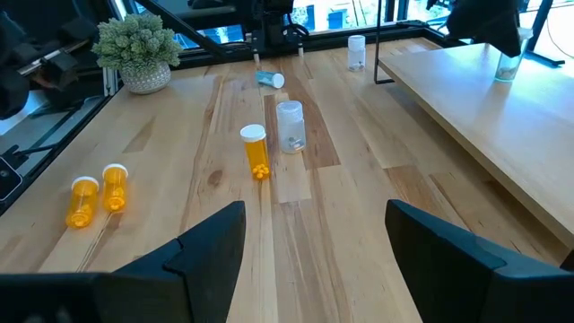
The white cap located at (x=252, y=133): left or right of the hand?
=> left
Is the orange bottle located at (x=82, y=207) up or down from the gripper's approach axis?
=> Go down.
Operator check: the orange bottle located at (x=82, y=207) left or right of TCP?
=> Easy: left.
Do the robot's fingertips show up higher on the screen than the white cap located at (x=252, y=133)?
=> No.
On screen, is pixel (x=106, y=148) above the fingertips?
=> Yes.
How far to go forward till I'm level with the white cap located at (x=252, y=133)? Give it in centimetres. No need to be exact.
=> 21 centimetres in the pointing direction.
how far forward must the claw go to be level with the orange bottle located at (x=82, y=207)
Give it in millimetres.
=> That'd be 180 millimetres.
